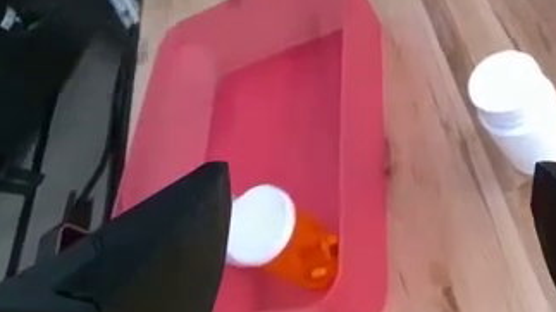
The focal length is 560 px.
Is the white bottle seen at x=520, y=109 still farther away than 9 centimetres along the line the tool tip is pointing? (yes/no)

Yes

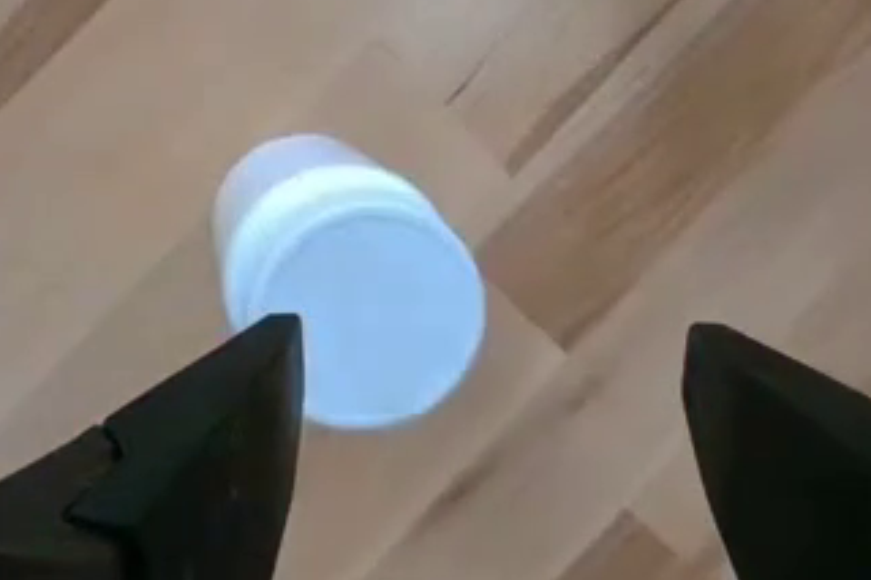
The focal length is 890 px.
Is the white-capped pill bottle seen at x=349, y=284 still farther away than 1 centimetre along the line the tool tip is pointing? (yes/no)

Yes

